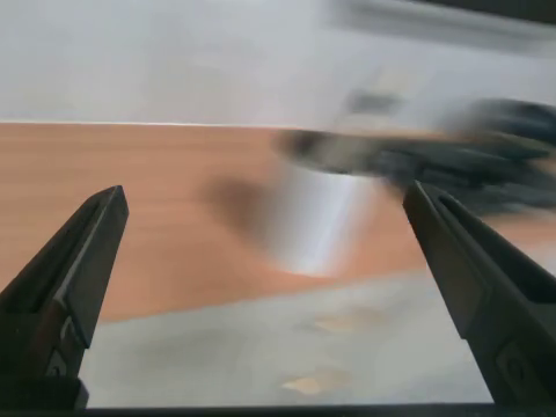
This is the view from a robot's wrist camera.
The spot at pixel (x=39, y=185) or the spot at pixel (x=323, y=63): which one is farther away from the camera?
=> spot at pixel (x=323, y=63)
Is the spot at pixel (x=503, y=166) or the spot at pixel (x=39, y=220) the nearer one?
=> spot at pixel (x=39, y=220)
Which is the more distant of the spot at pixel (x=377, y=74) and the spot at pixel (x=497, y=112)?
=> spot at pixel (x=497, y=112)
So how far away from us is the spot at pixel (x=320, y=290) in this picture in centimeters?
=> 62.2
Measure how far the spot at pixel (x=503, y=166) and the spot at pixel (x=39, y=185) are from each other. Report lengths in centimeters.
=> 118.4
